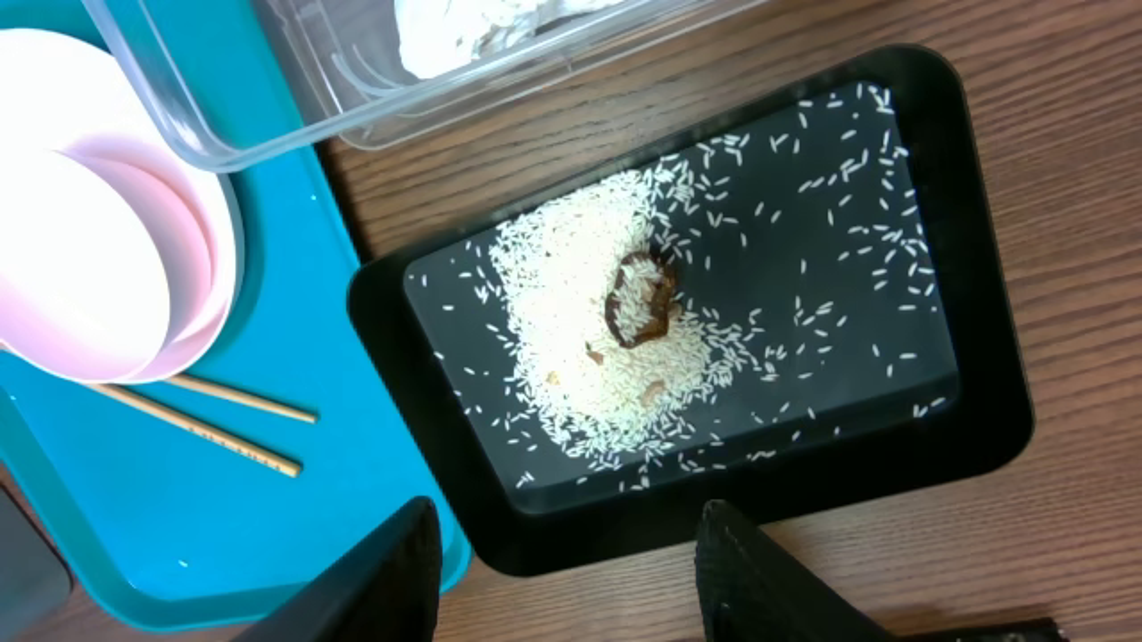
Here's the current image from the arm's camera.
The breadth of the black tray is about 19 centimeters.
At its longest, the black tray measures roughly 27 centimeters.
